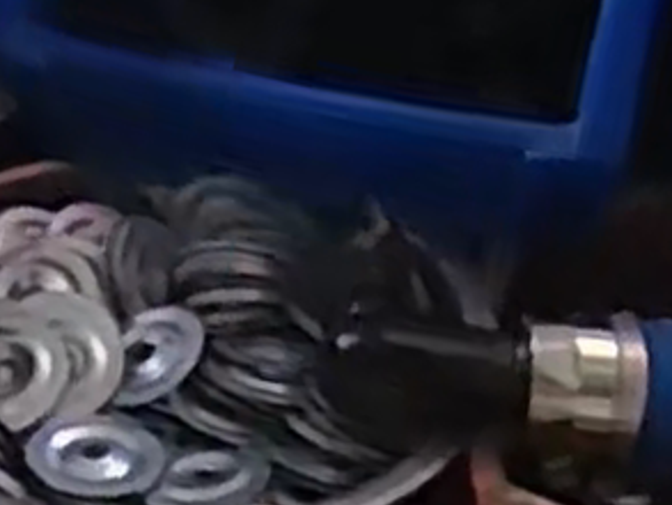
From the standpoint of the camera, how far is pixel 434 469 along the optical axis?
1.395 feet

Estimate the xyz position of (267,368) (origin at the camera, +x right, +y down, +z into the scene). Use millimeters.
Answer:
(-19, 33, 470)

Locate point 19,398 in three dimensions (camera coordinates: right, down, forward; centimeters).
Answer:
(-8.8, 4.0, 45.9)

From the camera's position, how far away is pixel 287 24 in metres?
0.538

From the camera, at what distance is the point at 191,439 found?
45.6 cm

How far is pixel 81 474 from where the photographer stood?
43.7cm

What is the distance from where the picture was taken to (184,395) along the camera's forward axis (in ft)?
1.511

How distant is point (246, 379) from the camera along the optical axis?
462 millimetres

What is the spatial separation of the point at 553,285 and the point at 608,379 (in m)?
0.090

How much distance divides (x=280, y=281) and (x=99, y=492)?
0.317 ft

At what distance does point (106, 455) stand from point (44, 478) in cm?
1.8

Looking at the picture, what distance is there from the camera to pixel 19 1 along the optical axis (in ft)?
1.633

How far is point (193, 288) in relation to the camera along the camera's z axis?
504mm

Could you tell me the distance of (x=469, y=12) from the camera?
1.835 ft

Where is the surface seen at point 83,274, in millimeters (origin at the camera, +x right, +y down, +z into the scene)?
(-74, 6, 489)
